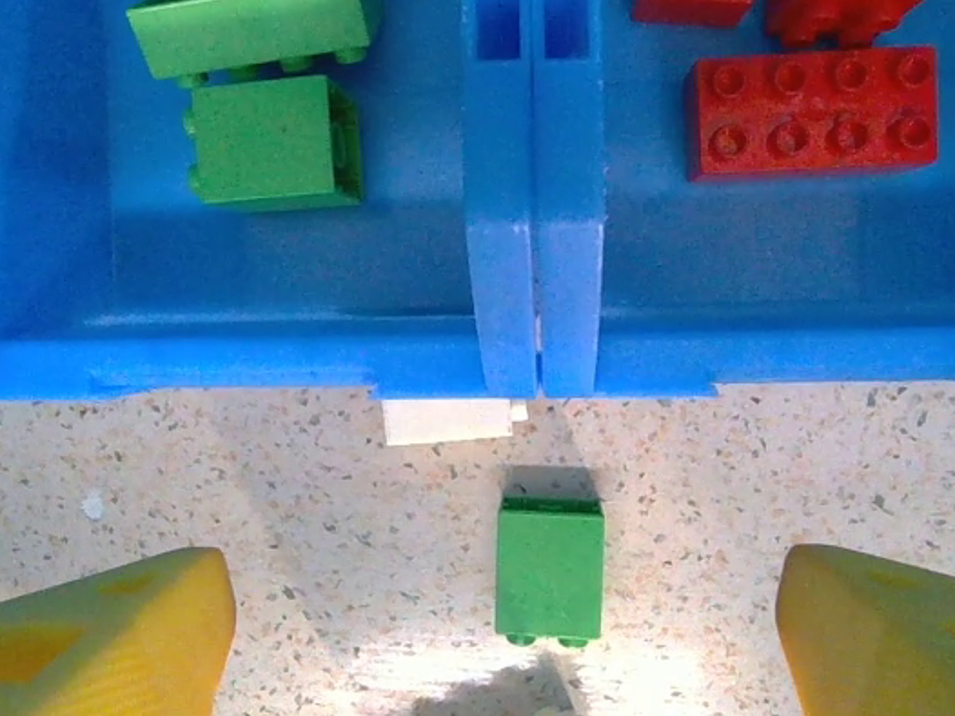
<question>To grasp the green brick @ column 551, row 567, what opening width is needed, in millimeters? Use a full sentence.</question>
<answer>To grasp the green brick @ column 551, row 567, the gripper must open about 32 mm.</answer>
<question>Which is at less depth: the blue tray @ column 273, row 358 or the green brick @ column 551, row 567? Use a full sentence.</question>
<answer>From the camera's viewpoint, the closer of the blue tray @ column 273, row 358 and the green brick @ column 551, row 567 is the blue tray.</answer>
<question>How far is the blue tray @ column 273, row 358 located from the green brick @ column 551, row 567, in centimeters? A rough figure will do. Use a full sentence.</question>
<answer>The 3D distance between the blue tray @ column 273, row 358 and the green brick @ column 551, row 567 comes to 10 cm.</answer>
